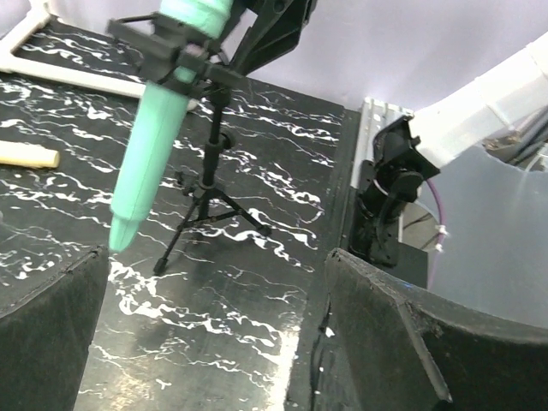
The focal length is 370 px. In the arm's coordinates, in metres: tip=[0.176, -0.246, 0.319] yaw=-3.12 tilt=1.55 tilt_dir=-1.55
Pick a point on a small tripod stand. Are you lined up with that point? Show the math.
Small tripod stand: pixel (201, 187)
Going straight down, the gripper lands at: (181, 405)
Offset right in the image: about 0.006 m
Offset up in the image: about 0.220 m
Image right, in the arm's axes = (cos(yaw), sin(yaw)) = (cos(-3.12), sin(-3.12)) = (-1.000, -0.022)
Image up, in the arm's axes = (-sin(yaw), cos(yaw)) = (0.022, -1.000)
Move = offset right * image right + offset up * image up = 0.006 * (-1.000, -0.022) + 0.220 * (0.022, -1.000) = (-0.001, -0.220) m
Target = tip + move = (0.176, -0.246) + (-0.001, -0.220) = (0.175, -0.466) m
Distance to move = sqrt((-0.001)^2 + (-0.220)^2) = 0.220 m
Lined up (within 0.02 m)? 0.220 >= 0.02, so no
